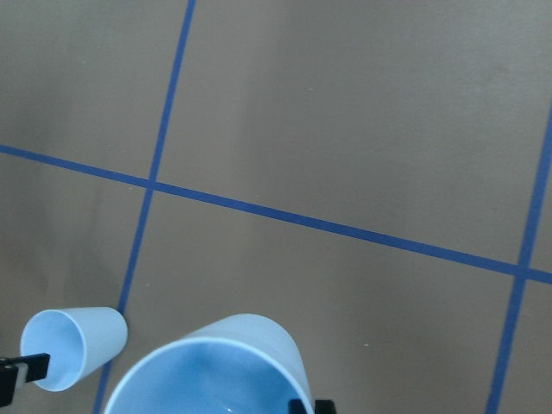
(1) Is the distance from the camera to the standing cup at (74, 345) greater than the distance to point (491, 61)?
Solution: yes
(2) I'd like the distance from the camera to point (22, 62). Use millimeters.
Solution: Roughly 527 millimeters from the viewpoint.
(3) Distance of point (505, 228) from the lens in millimeters?
Solution: The camera is 370 millimeters from point (505, 228).
(4) Distance between point (343, 341) and point (22, 62) please
Use millimeters.
Solution: approx 536 millimeters
(5) The standing cup at (74, 345) is how far from point (404, 109) in millimeters?
Solution: I get 440 millimeters.
(6) What's the depth to point (344, 260) in millimeters?
Solution: Its depth is about 404 millimeters.
(7) Tell me which of point (343, 341) and point (72, 149) sits nearer to the lens.
Solution: Point (343, 341) sits closer.
(8) quick q: point (404, 109) under 900 millimeters from the cam?
Solution: yes
